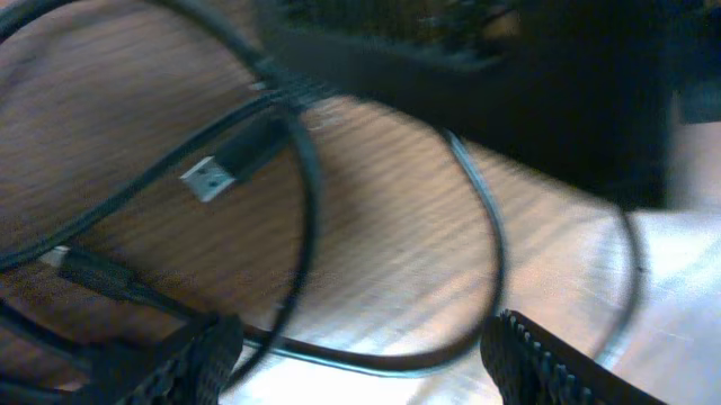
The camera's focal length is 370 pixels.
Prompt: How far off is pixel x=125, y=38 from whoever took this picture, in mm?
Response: 131mm.

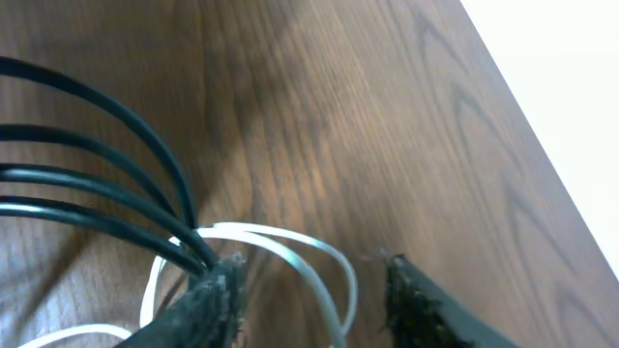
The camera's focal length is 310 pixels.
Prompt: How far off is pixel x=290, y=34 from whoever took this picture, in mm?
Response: 241mm.

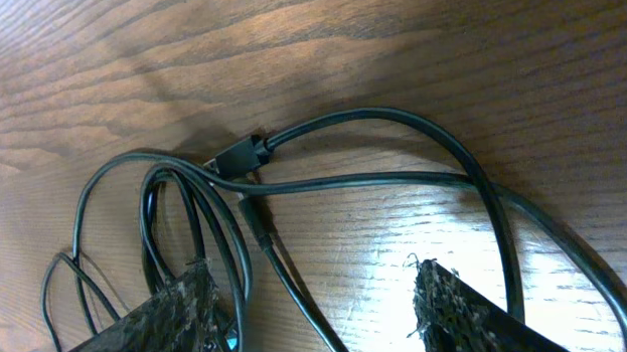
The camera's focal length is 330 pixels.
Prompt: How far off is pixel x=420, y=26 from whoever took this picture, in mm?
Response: 111mm.

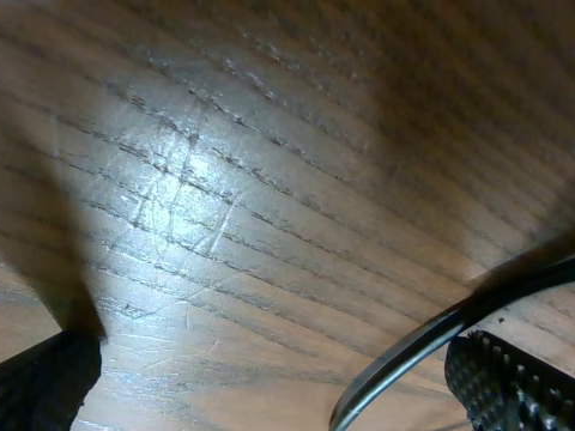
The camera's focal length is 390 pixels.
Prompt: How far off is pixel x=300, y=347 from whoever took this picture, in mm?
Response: 101mm.

